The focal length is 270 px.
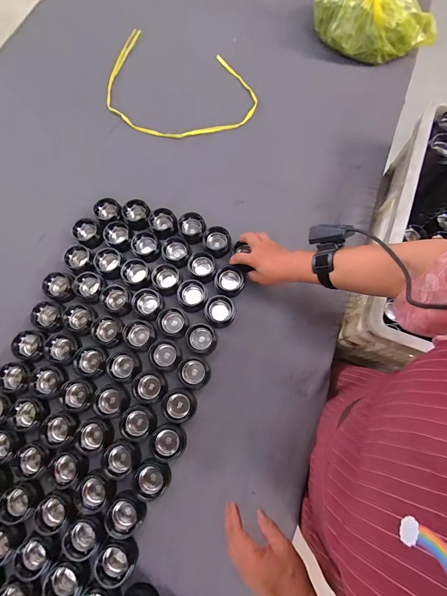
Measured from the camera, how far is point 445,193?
2.158 ft

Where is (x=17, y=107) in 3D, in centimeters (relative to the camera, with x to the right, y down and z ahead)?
(-49.7, -45.4, 67.9)

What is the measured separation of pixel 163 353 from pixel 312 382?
31.6cm

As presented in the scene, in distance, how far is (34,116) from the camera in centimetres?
69.9

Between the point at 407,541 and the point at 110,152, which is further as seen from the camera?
the point at 110,152

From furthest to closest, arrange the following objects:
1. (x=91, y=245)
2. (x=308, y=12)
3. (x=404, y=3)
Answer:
1. (x=308, y=12)
2. (x=404, y=3)
3. (x=91, y=245)

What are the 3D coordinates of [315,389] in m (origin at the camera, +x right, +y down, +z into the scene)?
(0.187, 0.189, 0.549)

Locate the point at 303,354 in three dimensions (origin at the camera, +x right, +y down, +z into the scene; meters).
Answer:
(0.171, 0.124, 0.582)

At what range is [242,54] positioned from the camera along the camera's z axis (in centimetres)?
96.9

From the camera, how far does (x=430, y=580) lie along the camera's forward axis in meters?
0.150

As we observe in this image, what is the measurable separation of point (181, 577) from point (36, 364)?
50.4cm

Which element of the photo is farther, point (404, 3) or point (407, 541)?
point (404, 3)

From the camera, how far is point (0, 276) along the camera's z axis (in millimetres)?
747

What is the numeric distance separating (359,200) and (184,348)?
22.40 inches

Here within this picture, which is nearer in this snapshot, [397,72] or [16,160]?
[16,160]

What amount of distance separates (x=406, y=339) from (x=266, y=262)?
274mm

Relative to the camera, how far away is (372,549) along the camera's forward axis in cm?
18.0

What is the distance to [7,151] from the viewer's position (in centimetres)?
70.5

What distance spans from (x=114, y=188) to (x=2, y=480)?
76.1 cm

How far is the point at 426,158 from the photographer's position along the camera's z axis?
0.589m

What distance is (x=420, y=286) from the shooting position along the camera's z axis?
342 millimetres

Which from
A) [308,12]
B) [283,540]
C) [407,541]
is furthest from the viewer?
[308,12]
